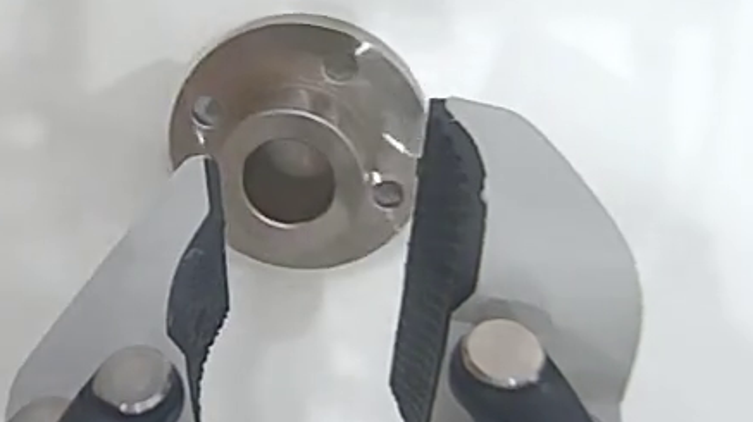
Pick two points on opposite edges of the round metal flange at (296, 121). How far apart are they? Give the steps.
Real size ≈ 5.2 cm
Opposite edges: (278, 263), (310, 16)
Size in the image = sqrt((310 - 278)^2 + (263 - 16)^2) = 249 px
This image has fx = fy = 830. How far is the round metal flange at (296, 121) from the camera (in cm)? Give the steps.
Depth = focal length * real size / size in the image = 830 * 5.2 / 249 = 17.3 cm
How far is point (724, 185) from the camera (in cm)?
17.3
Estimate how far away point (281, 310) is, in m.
0.201
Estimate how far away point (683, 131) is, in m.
0.170
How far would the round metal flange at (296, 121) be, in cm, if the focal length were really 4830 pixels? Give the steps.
Depth = focal length * real size / size in the image = 4830 * 5.2 / 249 = 100.9 cm
